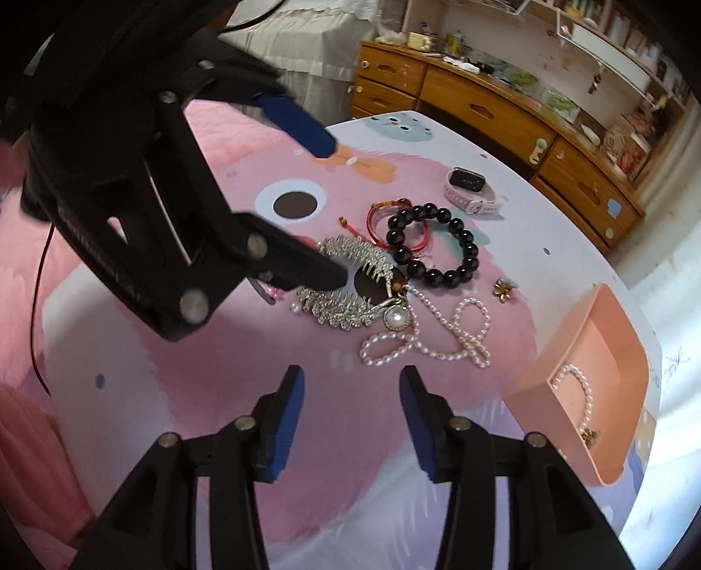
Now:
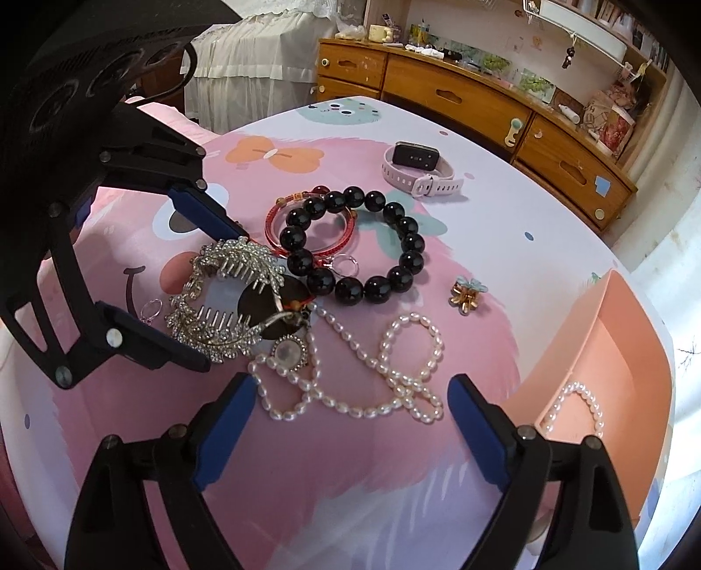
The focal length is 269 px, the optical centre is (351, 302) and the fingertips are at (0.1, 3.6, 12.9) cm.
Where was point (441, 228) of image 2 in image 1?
[486, 240]
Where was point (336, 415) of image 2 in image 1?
[427, 358]
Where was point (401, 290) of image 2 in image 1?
[464, 281]
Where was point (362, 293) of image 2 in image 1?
[442, 280]
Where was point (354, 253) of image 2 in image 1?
[431, 252]
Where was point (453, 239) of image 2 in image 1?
[494, 249]
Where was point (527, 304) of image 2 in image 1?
[542, 301]
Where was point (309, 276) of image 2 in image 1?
[409, 265]
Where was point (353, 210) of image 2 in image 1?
[429, 220]
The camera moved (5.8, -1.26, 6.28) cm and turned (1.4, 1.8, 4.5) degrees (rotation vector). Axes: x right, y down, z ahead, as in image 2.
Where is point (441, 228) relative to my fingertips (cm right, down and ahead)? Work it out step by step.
Same point in image 1: (486, 240)
Lens distortion: too large to triangulate
Estimated depth: about 18.8 cm
Right of the camera: about 6.7 cm
Down from the camera: about -5.5 cm
From the fingertips = (right, down, depth) - fingertips = (6.7, -5.5, 18.8) - (0.1, 3.6, 12.9) = (6.6, -9.1, 5.9) cm
Is that point where the fingertips would close? no
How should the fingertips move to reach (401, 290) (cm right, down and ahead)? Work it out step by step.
Same point in image 1: (464, 281)
Lens distortion: too large to triangulate
Estimated depth: about 14.7 cm
Right of the camera = (x - centre x) * depth / focal length = (401 - 351) * 14.7 / 269 = 2.7 cm
Down from the camera = (y - centre y) * depth / focal length = (290 - 302) * 14.7 / 269 = -0.7 cm
From the fingertips = (right, down, depth) - fingertips = (2.7, -0.7, 14.7) - (0.1, 3.6, 12.9) = (2.6, -4.3, 1.8) cm
Is that point where the fingertips would close? no
